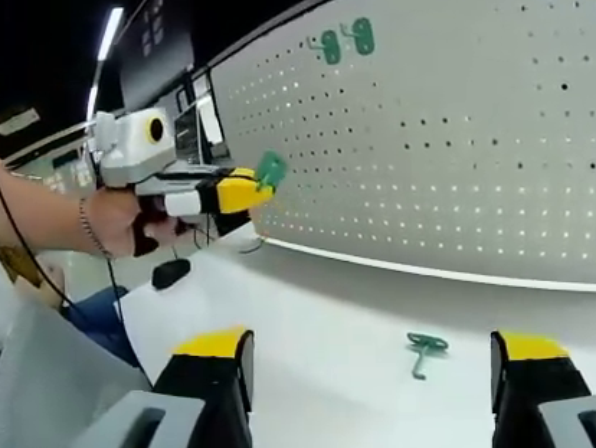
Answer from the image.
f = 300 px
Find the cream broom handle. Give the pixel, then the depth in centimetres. I don't see a cream broom handle.
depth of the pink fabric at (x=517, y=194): I can't find the pink fabric in this picture.
